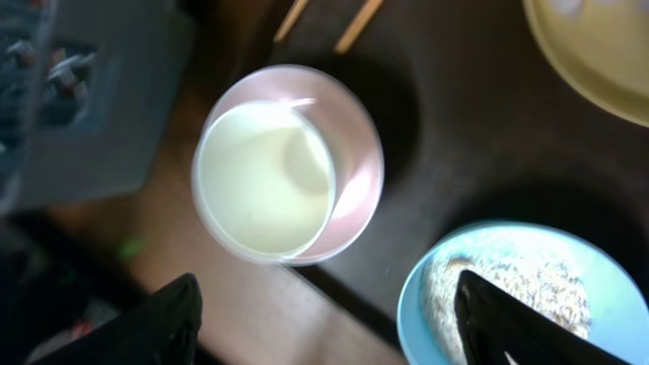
Prompt: How far must I translate sideways so my jaws align with the yellow plate seen at (593, 42), in millimetres? Positive means right.
Response: 148

Prompt: gripper pushed 200 mm where it points... still short of the yellow plate seen at (593, 42)?
Response: nope

